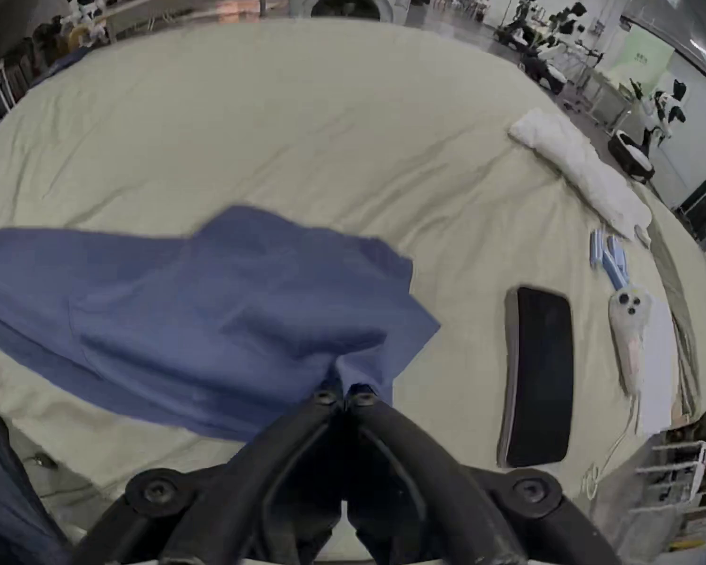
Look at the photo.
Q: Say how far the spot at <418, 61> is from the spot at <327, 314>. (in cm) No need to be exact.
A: 57 cm.
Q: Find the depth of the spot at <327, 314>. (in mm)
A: 164 mm.
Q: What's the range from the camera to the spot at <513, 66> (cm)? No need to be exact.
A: 62 cm.
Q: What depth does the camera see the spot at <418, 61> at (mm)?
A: 427 mm.
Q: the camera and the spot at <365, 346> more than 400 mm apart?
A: No.
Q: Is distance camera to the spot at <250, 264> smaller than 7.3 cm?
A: No.
